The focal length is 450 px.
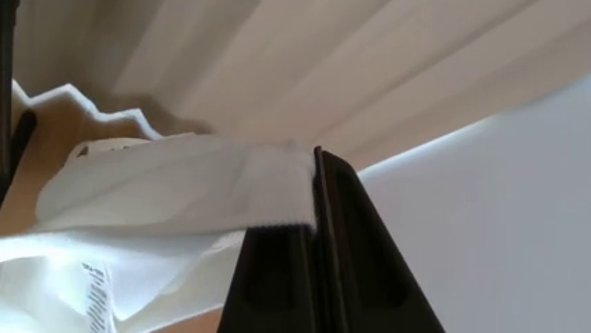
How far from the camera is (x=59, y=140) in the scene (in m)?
1.215

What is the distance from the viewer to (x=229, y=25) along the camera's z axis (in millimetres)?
924

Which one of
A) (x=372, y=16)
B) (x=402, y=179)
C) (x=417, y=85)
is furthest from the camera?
(x=402, y=179)

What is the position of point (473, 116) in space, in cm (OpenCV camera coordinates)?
(42.0, -11.9, 110.6)

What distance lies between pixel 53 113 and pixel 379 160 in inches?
37.35

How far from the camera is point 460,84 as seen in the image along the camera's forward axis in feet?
3.282

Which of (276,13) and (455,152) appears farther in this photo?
(455,152)

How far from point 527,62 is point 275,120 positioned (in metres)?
0.616

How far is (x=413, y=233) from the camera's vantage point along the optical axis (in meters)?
1.177

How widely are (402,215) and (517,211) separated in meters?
0.328

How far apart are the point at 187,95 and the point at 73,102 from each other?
358mm

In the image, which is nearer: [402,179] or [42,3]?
[42,3]

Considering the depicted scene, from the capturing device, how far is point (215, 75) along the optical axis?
1.093 m

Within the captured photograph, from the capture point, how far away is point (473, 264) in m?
1.002

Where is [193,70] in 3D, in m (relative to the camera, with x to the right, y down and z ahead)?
(-0.247, -0.230, 1.081)

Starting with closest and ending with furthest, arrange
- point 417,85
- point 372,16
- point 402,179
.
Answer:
point 372,16 → point 417,85 → point 402,179

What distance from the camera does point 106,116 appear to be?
1.307 meters

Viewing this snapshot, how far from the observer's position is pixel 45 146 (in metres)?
1.191

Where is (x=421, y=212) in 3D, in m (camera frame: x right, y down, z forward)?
(0.321, 0.118, 1.181)

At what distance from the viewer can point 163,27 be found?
0.955m

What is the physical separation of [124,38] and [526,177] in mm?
921

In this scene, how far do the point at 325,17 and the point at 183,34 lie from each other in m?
0.312

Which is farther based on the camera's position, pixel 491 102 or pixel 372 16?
pixel 491 102
